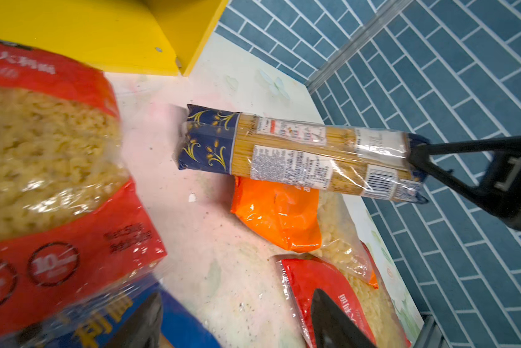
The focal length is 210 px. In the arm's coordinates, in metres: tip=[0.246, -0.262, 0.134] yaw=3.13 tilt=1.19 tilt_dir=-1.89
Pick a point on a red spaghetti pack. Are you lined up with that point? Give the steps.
Red spaghetti pack: at (50, 233)
Spot straight below the gripper: (139, 319)
Offset right in the image ~ -0.077 m
Offset up in the image ~ 0.034 m
Image right, in the arm's axes = (cos(yaw), sin(yaw)) = (cos(3.13), sin(3.13)) = (-1.000, 0.012)
Image up, in the arm's axes = (-sin(yaw), cos(yaw)) = (-0.012, -1.000)
Move = offset right * image right + offset up * image up = -0.077 * (-1.000, 0.012) + 0.034 * (-0.012, -1.000) = (0.077, -0.035) m
New position = tip + move = (0.246, -0.262) + (0.077, -0.035) = (0.323, -0.297) m
Distance to move = sqrt(0.077**2 + (-0.035)**2) = 0.085 m
Lined up (within 0.02 m)? 0.085 >= 0.02, so no
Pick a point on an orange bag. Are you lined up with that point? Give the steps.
Orange bag: at (282, 216)
Spot straight below the gripper: (139, 319)
Offset right in the image ~ 0.146 m
Offset up in the image ~ 0.111 m
Image right, in the arm's axes = (cos(yaw), sin(yaw)) = (cos(3.13), sin(3.13)) = (-1.000, 0.012)
Image up, in the arm's axes = (-sin(yaw), cos(yaw)) = (-0.012, -1.000)
Move = offset right * image right + offset up * image up = 0.146 * (-1.000, 0.012) + 0.111 * (-0.012, -1.000) = (-0.147, -0.109) m
New position = tip + move = (0.246, -0.262) + (-0.147, -0.109) = (0.099, -0.371) m
Distance to move = sqrt((-0.147)**2 + (-0.109)**2) = 0.183 m
Lined up (within 0.02 m)? 0.183 >= 0.02, so no
